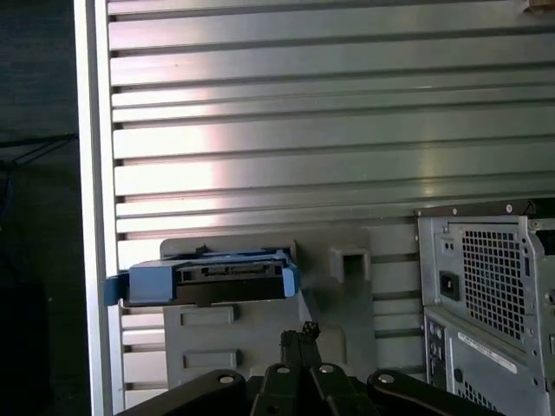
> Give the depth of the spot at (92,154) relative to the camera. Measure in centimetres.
36.8 cm
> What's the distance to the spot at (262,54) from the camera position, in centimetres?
37.1 cm
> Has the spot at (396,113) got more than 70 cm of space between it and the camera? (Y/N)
N
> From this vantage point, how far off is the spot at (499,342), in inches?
9.4 in
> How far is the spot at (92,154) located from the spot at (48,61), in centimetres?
117.8 cm
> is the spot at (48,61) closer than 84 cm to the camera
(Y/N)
N
